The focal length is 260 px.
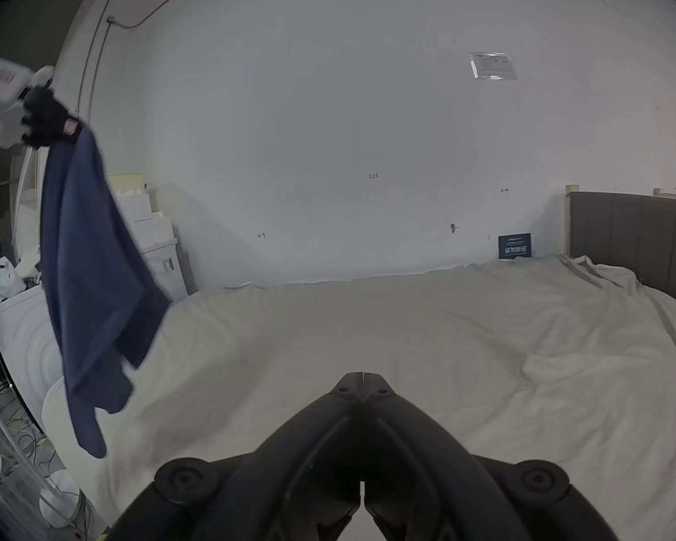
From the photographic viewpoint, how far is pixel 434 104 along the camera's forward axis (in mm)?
952

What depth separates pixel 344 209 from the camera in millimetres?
1196

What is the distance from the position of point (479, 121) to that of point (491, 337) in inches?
38.83

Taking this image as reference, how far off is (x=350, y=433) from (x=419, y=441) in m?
0.03

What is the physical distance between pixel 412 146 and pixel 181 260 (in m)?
1.58

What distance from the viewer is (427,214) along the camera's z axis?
3.610ft

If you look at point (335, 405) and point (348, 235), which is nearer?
point (335, 405)

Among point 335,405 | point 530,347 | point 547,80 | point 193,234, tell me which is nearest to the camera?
point 335,405

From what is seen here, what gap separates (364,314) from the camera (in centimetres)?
76.0

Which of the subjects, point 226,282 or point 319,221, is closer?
point 319,221

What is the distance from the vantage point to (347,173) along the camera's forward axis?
3.768 feet

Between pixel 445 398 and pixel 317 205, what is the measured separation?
41.08 inches

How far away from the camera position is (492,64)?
80.1cm

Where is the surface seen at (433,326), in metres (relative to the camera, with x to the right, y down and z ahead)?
(0.242, 0.144, 0.611)

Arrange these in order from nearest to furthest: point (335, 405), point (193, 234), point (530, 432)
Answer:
point (335, 405) → point (530, 432) → point (193, 234)

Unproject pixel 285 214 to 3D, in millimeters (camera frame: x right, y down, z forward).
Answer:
(-275, -284, 1284)

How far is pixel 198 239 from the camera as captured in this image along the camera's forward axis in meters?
1.48

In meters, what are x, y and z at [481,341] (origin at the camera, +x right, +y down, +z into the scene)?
(0.316, 0.161, 0.494)

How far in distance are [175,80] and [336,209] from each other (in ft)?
5.08

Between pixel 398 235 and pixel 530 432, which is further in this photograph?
pixel 398 235

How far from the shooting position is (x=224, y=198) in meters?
1.36

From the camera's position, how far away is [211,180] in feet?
4.44

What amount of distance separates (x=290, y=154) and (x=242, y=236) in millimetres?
527
